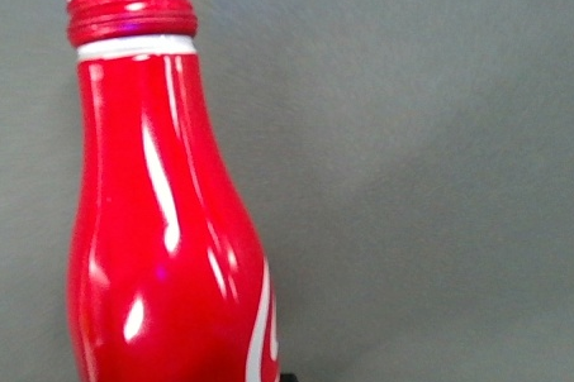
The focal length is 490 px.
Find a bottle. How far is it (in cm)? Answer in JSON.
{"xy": [171, 297], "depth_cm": 10.0}
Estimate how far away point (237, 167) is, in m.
0.156
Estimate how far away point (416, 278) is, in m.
0.169
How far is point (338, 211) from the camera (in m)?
0.162
